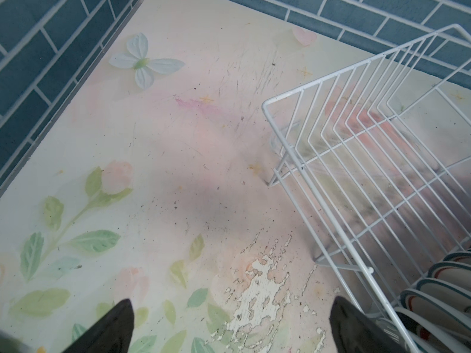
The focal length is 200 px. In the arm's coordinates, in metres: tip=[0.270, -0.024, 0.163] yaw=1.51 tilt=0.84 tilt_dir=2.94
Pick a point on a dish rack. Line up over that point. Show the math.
Dish rack: pixel (380, 190)
Going straight down, the gripper lands at: (207, 286)
Offset right in the image: about 0.262 m
Offset up in the image: about 0.123 m
Image right, in the arm's axes = (cos(yaw), sin(yaw)) = (cos(1.51), sin(1.51)) = (0.061, 0.998)
Image up, in the arm's axes = (-sin(yaw), cos(yaw)) = (-0.998, 0.061)
Move = offset right * image right + offset up * image up = 0.262 * (0.061, 0.998) + 0.123 * (-0.998, 0.061) = (-0.107, 0.269) m
New position = tip + move = (0.270, -0.024) + (-0.107, 0.269) = (0.163, 0.245) m
Distance to move = sqrt((-0.107)^2 + 0.269^2) = 0.289 m
Lined up before moving (within 0.02 m)? 0.289 >= 0.02, so no
